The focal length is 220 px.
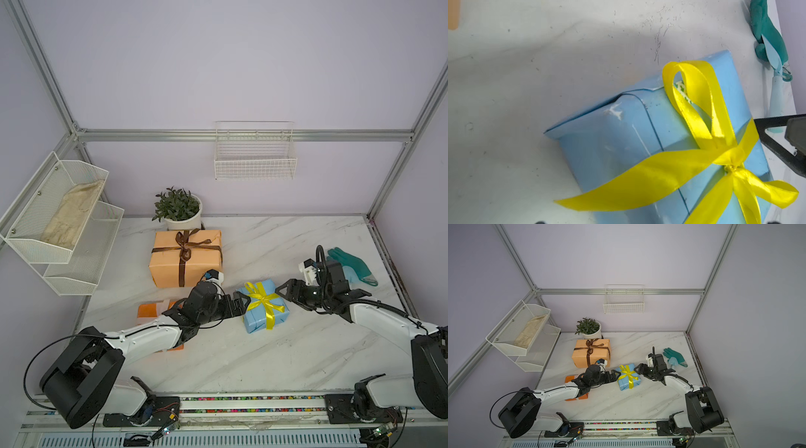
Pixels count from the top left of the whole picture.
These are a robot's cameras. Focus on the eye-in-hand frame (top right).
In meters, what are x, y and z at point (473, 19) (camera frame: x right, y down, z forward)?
(-0.091, -0.053, 0.149)

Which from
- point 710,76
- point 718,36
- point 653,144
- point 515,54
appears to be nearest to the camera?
point 653,144

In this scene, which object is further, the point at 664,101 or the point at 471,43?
the point at 471,43

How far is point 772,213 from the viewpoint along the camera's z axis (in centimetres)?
34.2

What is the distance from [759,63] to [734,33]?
103mm

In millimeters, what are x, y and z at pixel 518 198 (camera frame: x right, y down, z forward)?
(-65, 50, 147)

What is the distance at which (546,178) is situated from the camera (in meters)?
0.157

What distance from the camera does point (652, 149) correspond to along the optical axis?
115 millimetres

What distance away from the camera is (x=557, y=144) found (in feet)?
0.540

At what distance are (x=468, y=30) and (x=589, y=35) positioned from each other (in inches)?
3.11

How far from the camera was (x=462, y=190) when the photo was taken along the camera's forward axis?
134mm

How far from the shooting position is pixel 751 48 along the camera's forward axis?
39.3 centimetres

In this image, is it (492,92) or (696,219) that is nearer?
(696,219)

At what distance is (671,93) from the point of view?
127 mm

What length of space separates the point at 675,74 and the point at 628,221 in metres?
0.087

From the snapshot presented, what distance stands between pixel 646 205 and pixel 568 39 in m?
0.132

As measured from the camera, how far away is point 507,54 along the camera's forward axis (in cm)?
15.6
